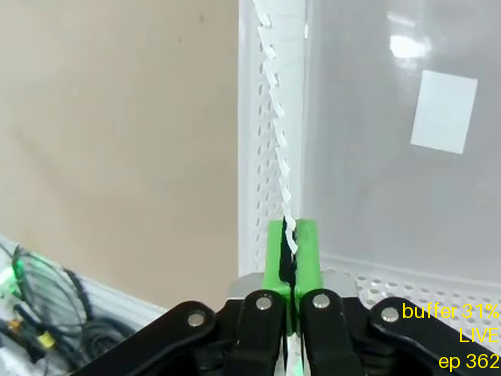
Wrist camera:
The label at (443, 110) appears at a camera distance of twenty-six centimetres.
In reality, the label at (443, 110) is four centimetres wide.
